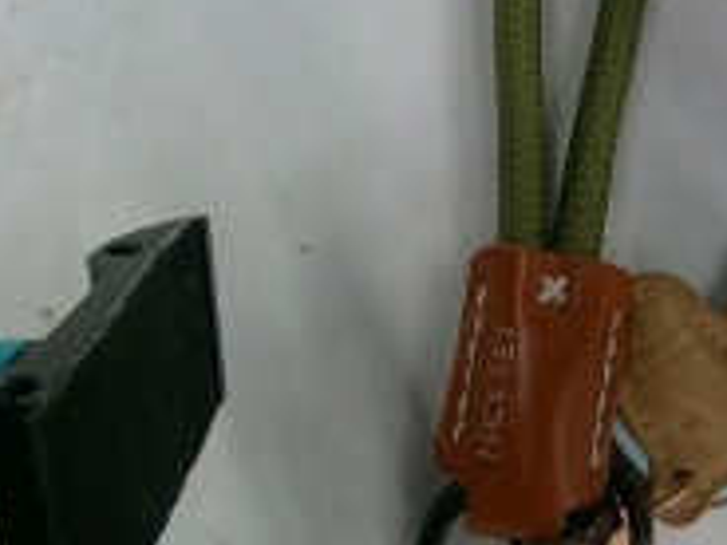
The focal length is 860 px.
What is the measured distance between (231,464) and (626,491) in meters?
0.056

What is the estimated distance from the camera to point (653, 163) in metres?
0.124

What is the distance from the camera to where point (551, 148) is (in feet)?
0.408

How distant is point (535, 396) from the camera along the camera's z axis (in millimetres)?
112

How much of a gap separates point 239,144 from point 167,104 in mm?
12

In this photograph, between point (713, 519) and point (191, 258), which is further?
point (713, 519)

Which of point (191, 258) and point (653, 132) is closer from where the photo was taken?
point (191, 258)

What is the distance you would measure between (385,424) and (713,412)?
4.7cm

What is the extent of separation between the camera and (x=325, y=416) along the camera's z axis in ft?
0.419

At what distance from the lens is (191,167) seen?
0.128m

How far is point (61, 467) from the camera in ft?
0.216

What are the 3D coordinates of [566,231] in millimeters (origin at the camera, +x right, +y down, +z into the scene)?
(29, -6, 119)

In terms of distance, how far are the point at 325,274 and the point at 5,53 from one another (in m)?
0.057

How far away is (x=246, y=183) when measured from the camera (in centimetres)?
12.8

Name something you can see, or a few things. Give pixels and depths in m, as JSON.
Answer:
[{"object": "keychain", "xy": [551, 353], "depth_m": 0.112}]

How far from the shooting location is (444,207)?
0.126 m

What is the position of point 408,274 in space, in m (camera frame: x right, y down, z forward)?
(0.007, 0.000, 0.127)
